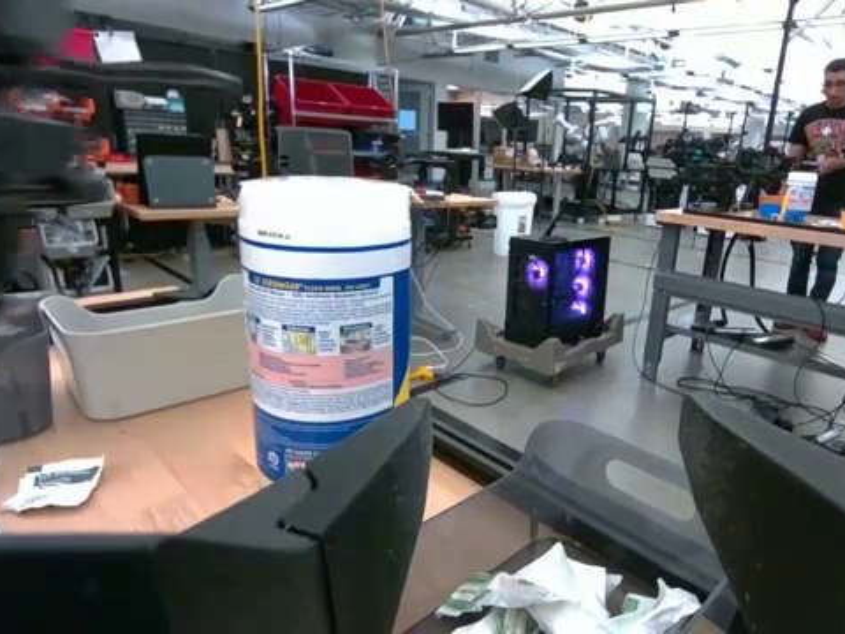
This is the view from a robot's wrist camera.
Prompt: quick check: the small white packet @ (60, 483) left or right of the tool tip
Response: Left, I think.

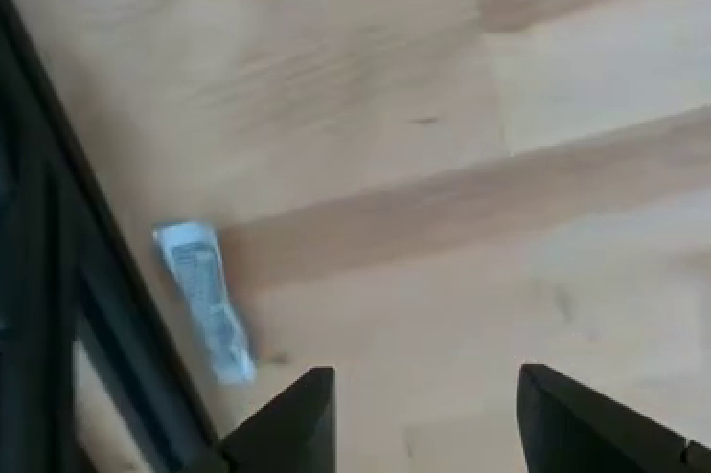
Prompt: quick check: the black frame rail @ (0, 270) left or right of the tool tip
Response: Left, I think.

